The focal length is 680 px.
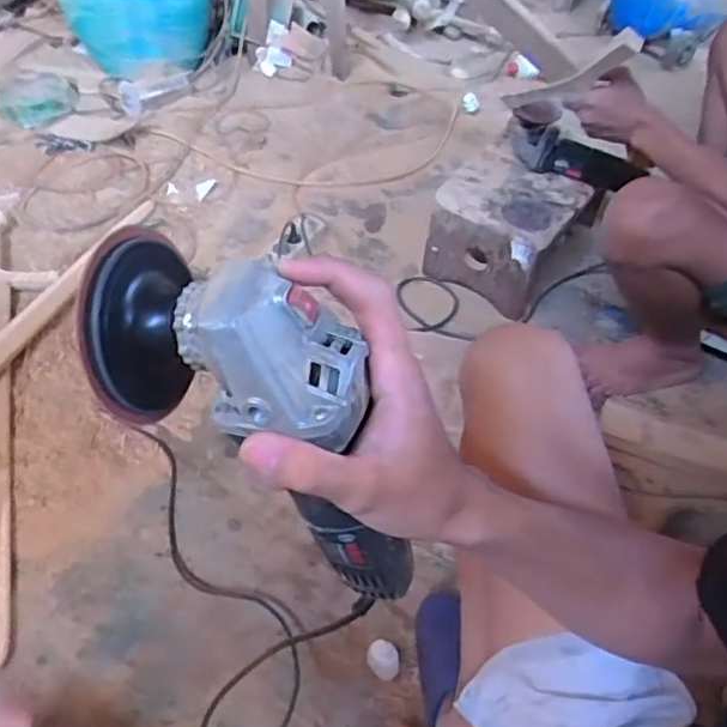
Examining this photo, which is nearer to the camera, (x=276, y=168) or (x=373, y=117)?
(x=276, y=168)

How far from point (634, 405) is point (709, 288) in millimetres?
276

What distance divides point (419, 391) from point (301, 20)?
1948 mm

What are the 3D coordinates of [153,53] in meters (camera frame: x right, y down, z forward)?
(-0.572, -0.847, 1.857)

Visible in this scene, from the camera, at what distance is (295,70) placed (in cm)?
186.1

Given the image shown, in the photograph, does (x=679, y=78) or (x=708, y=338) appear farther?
(x=679, y=78)

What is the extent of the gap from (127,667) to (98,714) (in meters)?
0.060

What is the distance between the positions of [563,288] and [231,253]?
2.245 ft

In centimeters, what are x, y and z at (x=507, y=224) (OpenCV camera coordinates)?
(25.3, -24.5, 119.7)

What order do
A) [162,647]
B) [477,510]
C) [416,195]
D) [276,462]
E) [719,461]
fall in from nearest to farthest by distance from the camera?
[276,462], [477,510], [162,647], [719,461], [416,195]

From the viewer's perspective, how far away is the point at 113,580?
938 mm

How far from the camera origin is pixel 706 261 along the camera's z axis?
0.912m

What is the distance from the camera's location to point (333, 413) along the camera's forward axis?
30.6cm

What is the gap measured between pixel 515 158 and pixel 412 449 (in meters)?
1.102

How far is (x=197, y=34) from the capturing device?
6.473 ft

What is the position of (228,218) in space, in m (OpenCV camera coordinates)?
(-0.296, -0.317, 1.488)

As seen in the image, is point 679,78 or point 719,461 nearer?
point 719,461

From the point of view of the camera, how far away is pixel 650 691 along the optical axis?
53.2 centimetres

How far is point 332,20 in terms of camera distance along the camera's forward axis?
200.4 cm

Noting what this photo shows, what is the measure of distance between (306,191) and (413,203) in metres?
0.248

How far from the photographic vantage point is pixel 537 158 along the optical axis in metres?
1.281

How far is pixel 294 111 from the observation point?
1.760 meters

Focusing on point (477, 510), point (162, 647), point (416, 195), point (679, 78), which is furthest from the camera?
point (679, 78)
